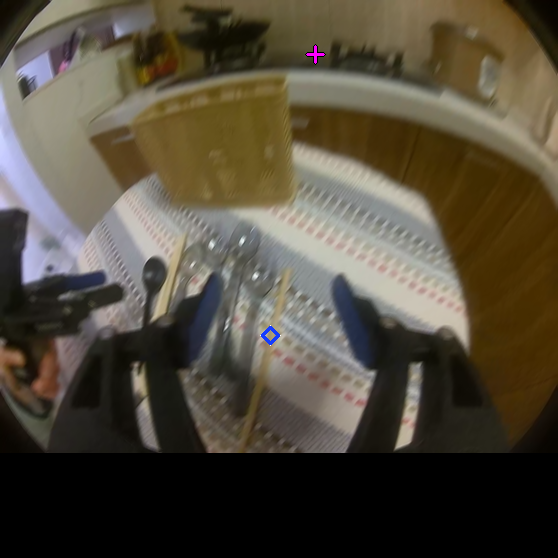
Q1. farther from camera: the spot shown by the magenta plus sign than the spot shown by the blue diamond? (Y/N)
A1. Y

